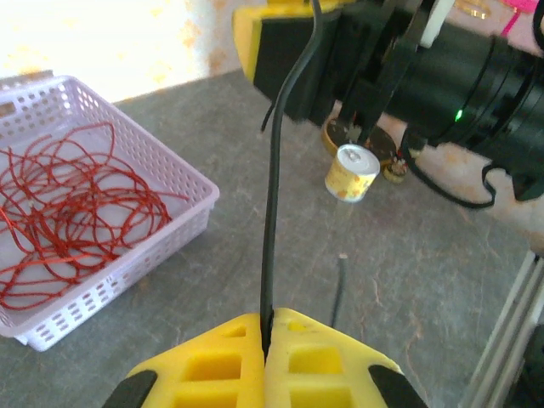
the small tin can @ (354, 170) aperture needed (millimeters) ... 69
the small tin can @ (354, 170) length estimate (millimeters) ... 97
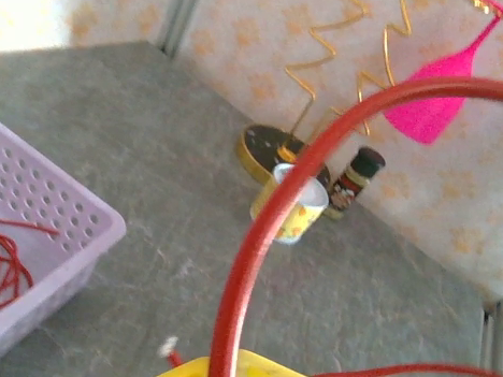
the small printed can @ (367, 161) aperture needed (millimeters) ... 34
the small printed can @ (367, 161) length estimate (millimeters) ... 108
